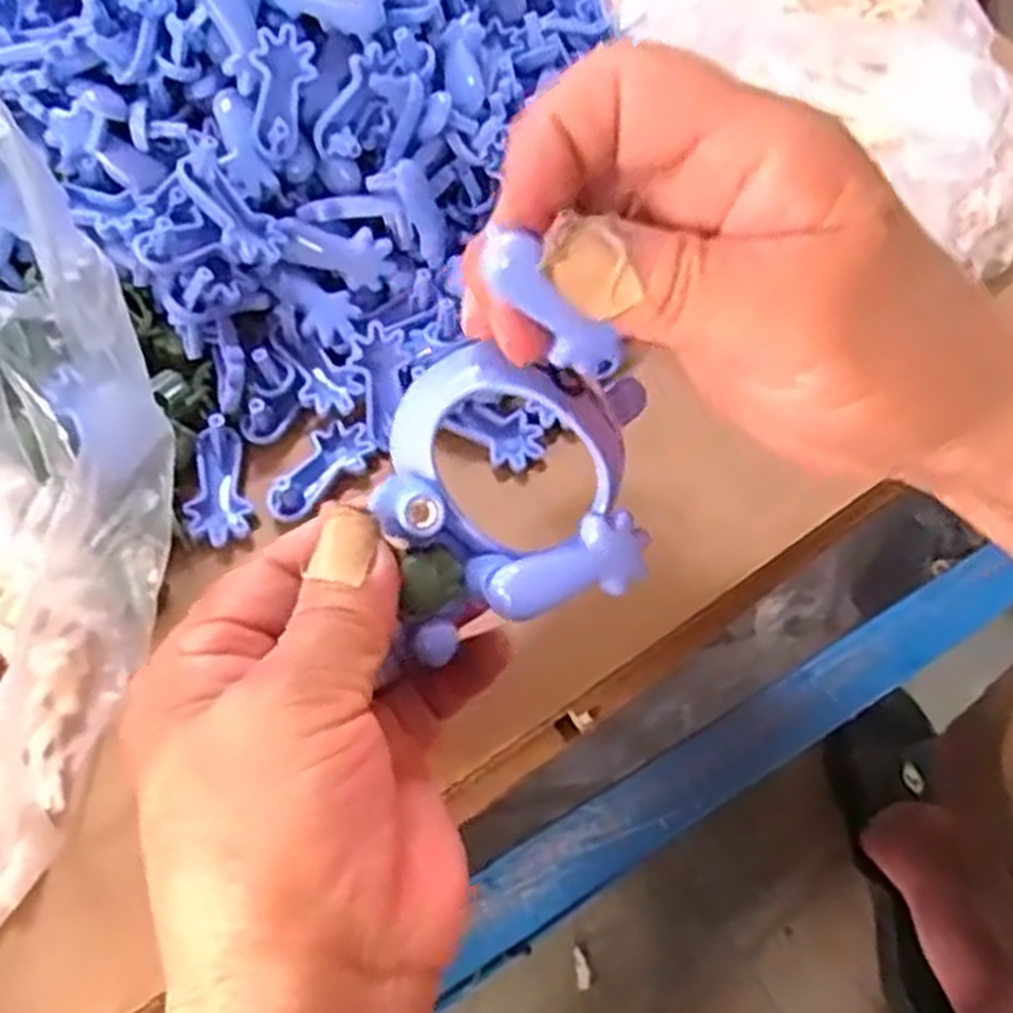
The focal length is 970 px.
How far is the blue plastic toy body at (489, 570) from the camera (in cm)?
22.8
